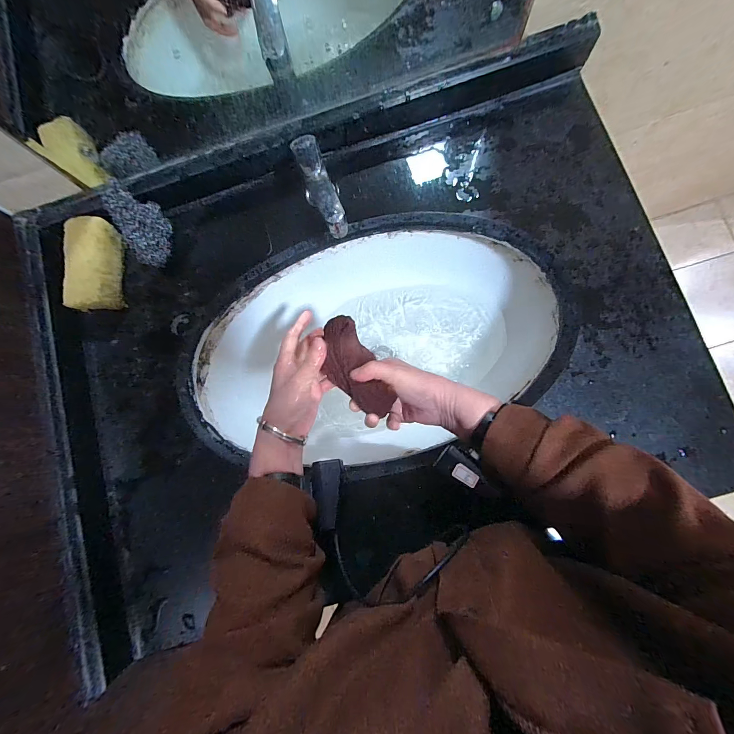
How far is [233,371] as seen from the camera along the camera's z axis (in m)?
0.522

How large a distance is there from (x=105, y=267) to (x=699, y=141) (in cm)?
115.4

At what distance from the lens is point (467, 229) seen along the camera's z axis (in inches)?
17.46

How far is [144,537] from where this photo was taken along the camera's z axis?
0.440 m

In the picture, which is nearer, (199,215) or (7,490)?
(7,490)

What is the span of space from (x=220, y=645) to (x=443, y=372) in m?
0.435

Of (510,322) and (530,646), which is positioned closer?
(530,646)

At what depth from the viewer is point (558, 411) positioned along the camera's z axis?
394mm

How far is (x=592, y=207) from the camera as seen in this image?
416 mm

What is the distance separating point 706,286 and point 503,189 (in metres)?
0.970

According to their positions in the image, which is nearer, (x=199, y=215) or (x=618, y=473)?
(x=618, y=473)

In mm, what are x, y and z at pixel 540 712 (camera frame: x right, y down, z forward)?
(69, 138, 130)

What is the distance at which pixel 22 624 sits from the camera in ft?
1.060

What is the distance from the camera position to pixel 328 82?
0.387 m

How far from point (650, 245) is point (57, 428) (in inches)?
30.18

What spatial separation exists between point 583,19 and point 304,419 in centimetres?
57.8

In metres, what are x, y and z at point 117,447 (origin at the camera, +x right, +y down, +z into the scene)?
(-0.347, 0.112, 0.454)

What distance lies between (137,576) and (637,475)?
0.569m

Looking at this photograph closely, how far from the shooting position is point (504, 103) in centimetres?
43.8

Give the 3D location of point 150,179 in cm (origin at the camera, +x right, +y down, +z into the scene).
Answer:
(-28.1, -24.3, 42.2)

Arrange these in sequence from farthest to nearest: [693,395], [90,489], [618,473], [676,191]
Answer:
1. [676,191]
2. [90,489]
3. [693,395]
4. [618,473]

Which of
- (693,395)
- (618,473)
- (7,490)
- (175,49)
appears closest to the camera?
(618,473)

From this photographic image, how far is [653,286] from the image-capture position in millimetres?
396
